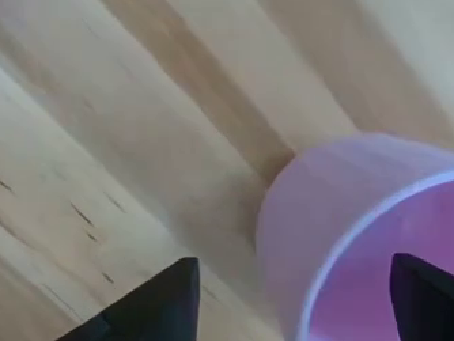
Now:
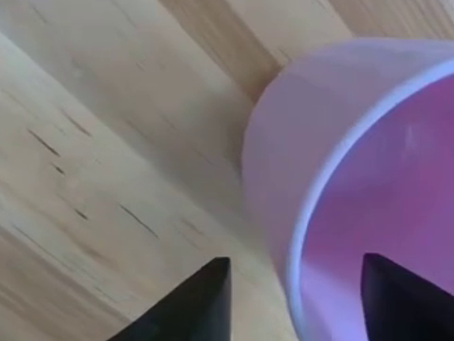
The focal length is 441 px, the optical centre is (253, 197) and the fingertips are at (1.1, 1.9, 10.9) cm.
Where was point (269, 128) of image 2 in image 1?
[282, 213]
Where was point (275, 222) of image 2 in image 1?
[287, 289]
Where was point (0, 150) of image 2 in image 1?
[43, 219]
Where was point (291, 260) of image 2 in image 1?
[300, 324]
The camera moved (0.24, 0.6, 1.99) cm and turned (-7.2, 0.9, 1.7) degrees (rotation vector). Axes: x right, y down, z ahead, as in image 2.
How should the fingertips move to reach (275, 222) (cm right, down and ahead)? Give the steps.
Match in image 1: (287, 289)
Lens distortion: small
Corrected for the turn = (287, 289) rotated by (7.2, -0.9, -1.7) degrees = (281, 231)
Parallax in y = 231 - 222 = 9 px, too small to triangulate
Estimated depth ~ 9.9 cm
Right of the camera = (x - centre x) * depth / focal length = (275 - 253) * 9.9 / 441 = 0.5 cm
Down from the camera = (y - centre y) * depth / focal length = (222 - 197) * 9.9 / 441 = 0.6 cm
Offset = (right, down, depth) - fingertips = (0.5, 0.6, 9.9) - (1.1, 1.9, 10.9) = (-0.6, -1.3, -1.0) cm
Would the fingertips close on that exact spot? maybe
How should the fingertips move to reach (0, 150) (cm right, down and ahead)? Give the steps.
Match in image 1: (43, 219)
Lens distortion: small
Corrected for the turn = (43, 219) rotated by (7.2, -0.9, -1.7) degrees = (34, 170)
Parallax in x = 34 - 0 = 34 px
Pixels from centre = 34 - 253 = -219 px
Depth = (focal length * move right - pixels from centre * move ahead) / parallax = (441 * 0.24 - (-219) * 1.99) / 34 = (105.84 - (-435.81)) / 34 = 541.65 / 34 = 15.9 cm
Right of the camera = (x - centre x) * depth / focal length = (0 - 253) * 15.9 / 441 = -9.1 cm
Down from the camera = (y - centre y) * depth / focal length = (150 - 197) * 15.9 / 441 = -1.7 cm
Offset = (right, down, depth) - fingertips = (-9.1, -1.7, 15.9) - (1.1, 1.9, 10.9) = (-10.2, -3.6, 5.0) cm
Would the fingertips close on that exact spot? no
